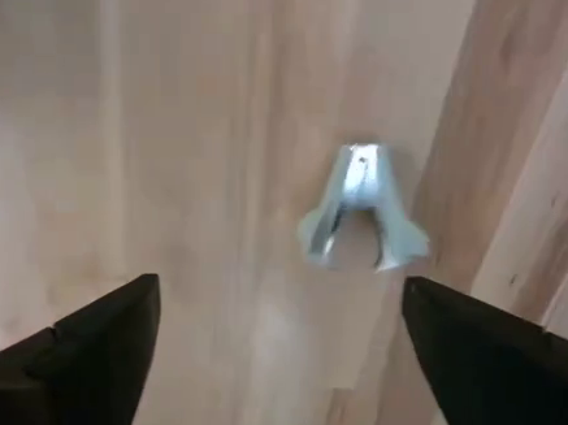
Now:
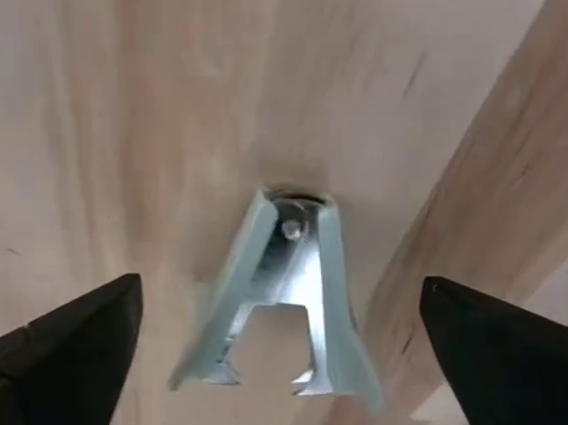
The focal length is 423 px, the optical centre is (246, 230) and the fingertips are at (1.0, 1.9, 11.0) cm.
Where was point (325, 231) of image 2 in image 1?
[380, 158]
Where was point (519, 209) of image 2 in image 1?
[483, 144]
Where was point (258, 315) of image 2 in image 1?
[346, 220]
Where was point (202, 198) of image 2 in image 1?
[308, 157]
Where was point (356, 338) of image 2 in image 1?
[409, 223]
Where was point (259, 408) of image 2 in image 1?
[343, 333]
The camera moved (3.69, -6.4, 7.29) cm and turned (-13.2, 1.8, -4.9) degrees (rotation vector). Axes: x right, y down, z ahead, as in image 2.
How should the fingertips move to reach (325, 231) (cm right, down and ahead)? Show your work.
Match in image 1: (380, 158)
Lens distortion: small
Corrected for the turn = (380, 158) rotated by (13.2, -1.8, 4.9) degrees = (384, 65)
Disparity in y = 65 - 231 = -166 px
Pixels from centre = 65 - 230 = -165 px
Depth = (focal length * move down - pixels from centre * move ahead) / disparity = (423 * (-6.4) - (-165) * 7.29) / (-166) = (-2707.2 - (-1202.85)) / (-166) = -1504.35 / (-166) = 9.1 cm
Right of the camera = (x - centre x) * depth / focal length = (325 - 246) * 9.1 / 423 = 1.7 cm
Down from the camera = (y - centre y) * depth / focal length = (231 - 230) * 9.1 / 423 = 0.0 cm
From the fingertips = (right, down, depth) - fingertips = (1.7, 0.0, 9.1) - (1.0, 1.9, 11.0) = (0.7, -1.9, -1.9) cm
Between the fingers? no
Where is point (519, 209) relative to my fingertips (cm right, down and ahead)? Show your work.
Match in image 1: (483, 144)
Lens distortion: small
Corrected for the turn = (483, 144) rotated by (13.2, -1.8, 4.9) degrees = (493, 60)
Disparity in y = 60 - 209 = -149 px
Pixels from centre = 60 - 230 = -170 px
Depth = (focal length * move down - pixels from centre * move ahead) / disparity = (423 * (-6.4) - (-170) * 7.29) / (-149) = (-2707.2 - (-1239.3)) / (-149) = -1467.9 / (-149) = 9.9 cm
Right of the camera = (x - centre x) * depth / focal length = (519 - 246) * 9.9 / 423 = 6.4 cm
Down from the camera = (y - centre y) * depth / focal length = (209 - 230) * 9.9 / 423 = -0.5 cm
From the fingertips = (right, down, depth) - fingertips = (6.4, -0.5, 9.9) - (1.0, 1.9, 11.0) = (5.4, -2.4, -1.1) cm
Between the fingers? no
